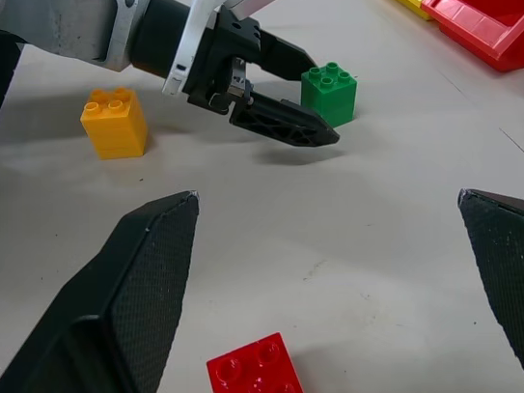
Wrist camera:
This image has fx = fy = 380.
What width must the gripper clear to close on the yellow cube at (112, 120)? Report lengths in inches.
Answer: 1.6 inches
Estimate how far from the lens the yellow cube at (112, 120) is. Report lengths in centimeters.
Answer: 24.0 centimeters
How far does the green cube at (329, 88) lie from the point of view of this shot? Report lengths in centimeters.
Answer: 27.3 centimeters
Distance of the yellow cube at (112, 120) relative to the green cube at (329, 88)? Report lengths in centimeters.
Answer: 14.7 centimeters
